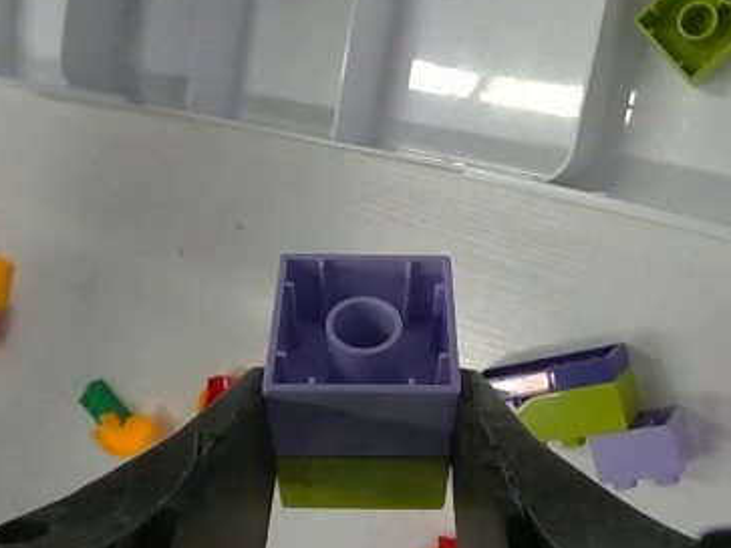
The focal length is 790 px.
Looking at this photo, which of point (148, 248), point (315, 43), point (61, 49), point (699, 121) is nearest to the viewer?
point (699, 121)

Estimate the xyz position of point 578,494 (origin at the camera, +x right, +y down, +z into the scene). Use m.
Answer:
(0.024, 0.024, 0.086)

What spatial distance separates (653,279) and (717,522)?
10.1 centimetres

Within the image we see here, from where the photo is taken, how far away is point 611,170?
1.025ft

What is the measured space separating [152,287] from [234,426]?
34.3 cm

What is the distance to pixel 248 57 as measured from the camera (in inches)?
15.32

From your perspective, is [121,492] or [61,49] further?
[61,49]

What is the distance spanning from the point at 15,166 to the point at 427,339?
1.348ft

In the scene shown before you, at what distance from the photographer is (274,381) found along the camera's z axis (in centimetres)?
13.1

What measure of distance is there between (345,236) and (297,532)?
0.516 ft

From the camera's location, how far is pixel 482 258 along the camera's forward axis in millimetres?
346

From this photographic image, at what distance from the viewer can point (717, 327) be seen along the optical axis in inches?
11.89

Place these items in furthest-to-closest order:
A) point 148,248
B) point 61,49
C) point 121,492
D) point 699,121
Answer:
point 148,248
point 61,49
point 699,121
point 121,492

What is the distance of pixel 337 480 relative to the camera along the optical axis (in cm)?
14.7

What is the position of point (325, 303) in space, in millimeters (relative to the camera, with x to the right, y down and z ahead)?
(-7, 6, 148)

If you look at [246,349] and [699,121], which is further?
[246,349]

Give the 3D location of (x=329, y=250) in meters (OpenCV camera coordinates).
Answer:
(-0.017, -0.011, 0.383)

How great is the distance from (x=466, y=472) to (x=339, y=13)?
0.966 feet

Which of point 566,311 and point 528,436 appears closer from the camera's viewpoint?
point 528,436

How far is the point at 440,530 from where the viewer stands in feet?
1.21

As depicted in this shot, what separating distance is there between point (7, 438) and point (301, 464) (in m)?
0.44

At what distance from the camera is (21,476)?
0.51 meters

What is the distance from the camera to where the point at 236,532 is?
0.351 ft
